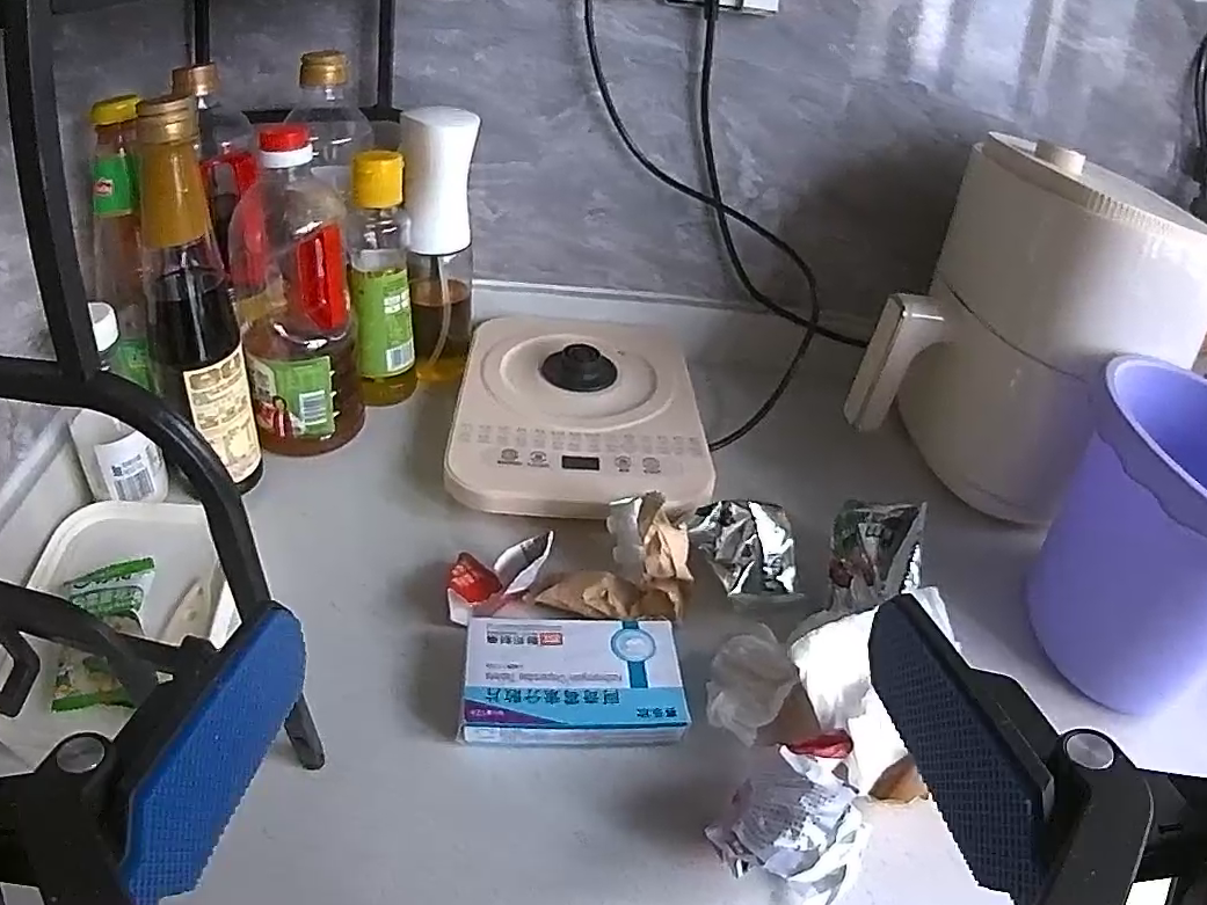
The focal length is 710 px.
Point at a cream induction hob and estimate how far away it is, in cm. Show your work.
Location: (571, 411)
Endpoints: (453, 408), (703, 429)
Size in pixels = √((703 - 453)² + (429 - 408)²) = 251 px
Real size ≈ 17.1 cm
Depth = focal length · real size / size in pixels = 710 · 17.1 / 251 = 48.4 cm
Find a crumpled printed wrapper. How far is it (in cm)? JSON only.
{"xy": [793, 830], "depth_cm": 21.6}
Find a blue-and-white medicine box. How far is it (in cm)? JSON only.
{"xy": [573, 685], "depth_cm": 31.3}
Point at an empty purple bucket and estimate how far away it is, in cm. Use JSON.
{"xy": [1176, 534], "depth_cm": 25.7}
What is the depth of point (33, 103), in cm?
12.2
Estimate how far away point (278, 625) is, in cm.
10.0
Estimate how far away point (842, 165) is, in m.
0.54
